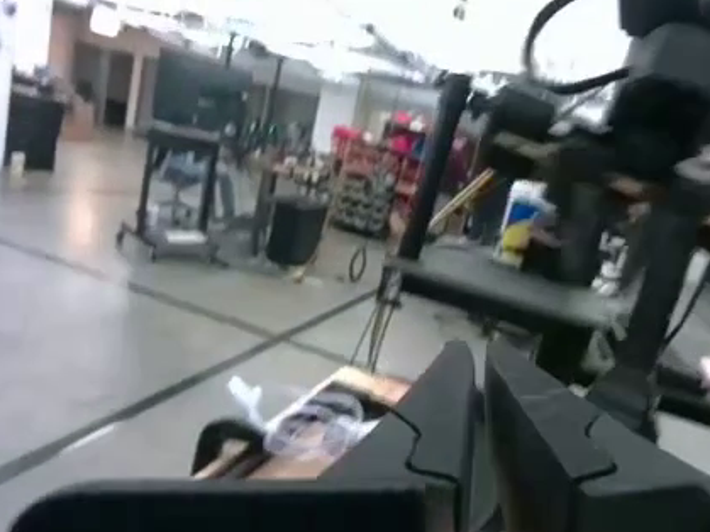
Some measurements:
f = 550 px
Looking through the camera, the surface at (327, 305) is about 337.8 cm away.
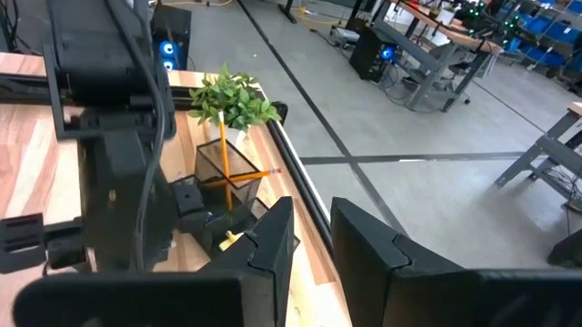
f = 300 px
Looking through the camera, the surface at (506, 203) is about 233.3 cm away.
